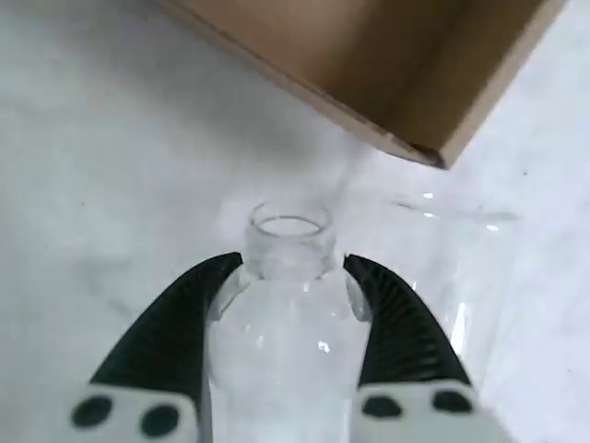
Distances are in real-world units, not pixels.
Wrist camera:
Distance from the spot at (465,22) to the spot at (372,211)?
66 millimeters

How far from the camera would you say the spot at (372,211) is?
148 millimeters

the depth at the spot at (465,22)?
129 millimeters

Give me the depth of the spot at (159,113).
137 millimeters

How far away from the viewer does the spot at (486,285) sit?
156 millimeters

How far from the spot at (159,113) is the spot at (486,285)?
131 millimeters

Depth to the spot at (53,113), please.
135 millimeters

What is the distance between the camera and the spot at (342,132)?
141 millimeters

